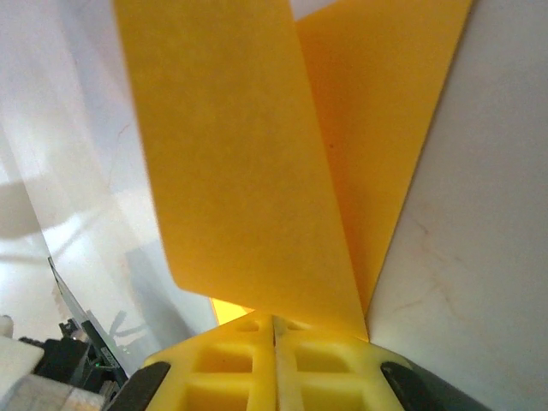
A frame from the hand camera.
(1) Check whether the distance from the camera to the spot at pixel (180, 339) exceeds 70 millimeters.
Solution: yes
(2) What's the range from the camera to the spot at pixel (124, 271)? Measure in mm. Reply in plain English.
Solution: Roughly 213 millimeters from the viewpoint.
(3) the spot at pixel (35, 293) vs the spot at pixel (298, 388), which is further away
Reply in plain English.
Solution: The spot at pixel (35, 293) is the farther one.
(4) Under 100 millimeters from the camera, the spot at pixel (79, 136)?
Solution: no
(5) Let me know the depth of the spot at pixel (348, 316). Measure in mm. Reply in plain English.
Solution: The camera is 72 millimeters from the spot at pixel (348, 316).
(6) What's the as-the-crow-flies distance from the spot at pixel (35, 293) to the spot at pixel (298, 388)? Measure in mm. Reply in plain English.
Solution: They're about 691 millimeters apart.
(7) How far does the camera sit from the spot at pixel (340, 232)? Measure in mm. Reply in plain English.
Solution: 67 millimeters, roughly.
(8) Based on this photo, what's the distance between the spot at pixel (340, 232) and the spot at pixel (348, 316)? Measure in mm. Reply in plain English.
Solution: The distance is about 19 millimeters.
